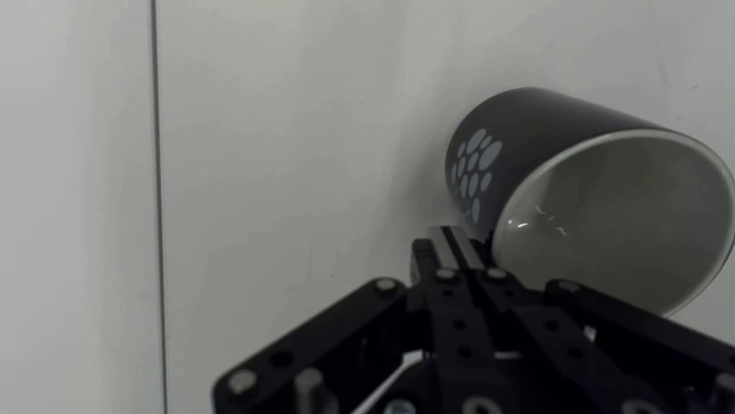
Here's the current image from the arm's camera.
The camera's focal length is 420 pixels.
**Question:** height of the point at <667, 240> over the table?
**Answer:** ~77 mm

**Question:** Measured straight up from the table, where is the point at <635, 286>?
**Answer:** ~79 mm

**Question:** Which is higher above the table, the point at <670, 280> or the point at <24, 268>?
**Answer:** the point at <670, 280>

